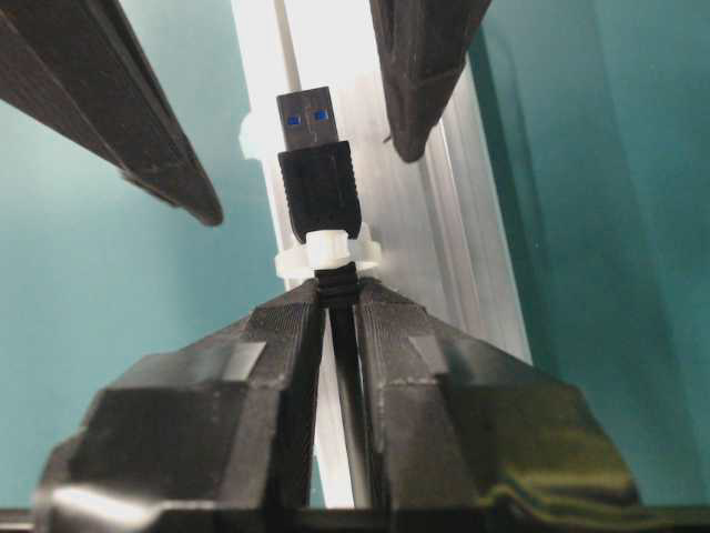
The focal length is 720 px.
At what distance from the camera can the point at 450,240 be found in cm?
19.5

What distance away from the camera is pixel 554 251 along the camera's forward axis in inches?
8.44

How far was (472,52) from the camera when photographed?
22.1cm

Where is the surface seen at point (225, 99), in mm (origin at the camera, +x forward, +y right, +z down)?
(227, -39, -56)

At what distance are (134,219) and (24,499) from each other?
0.09 m

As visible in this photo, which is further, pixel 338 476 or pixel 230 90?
pixel 230 90

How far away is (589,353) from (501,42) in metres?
0.10

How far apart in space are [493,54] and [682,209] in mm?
73

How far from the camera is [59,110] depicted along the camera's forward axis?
100 millimetres

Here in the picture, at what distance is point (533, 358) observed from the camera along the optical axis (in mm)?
213

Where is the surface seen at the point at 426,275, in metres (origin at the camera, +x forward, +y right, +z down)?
(0.194, 0.020, 0.000)

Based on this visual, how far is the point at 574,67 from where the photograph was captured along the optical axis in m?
0.22

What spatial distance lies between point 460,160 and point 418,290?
0.124 feet

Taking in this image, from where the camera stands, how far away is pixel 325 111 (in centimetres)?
15.3

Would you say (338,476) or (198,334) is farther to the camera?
(198,334)

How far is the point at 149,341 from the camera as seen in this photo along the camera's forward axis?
0.735 feet

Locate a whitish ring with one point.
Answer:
[328, 258]
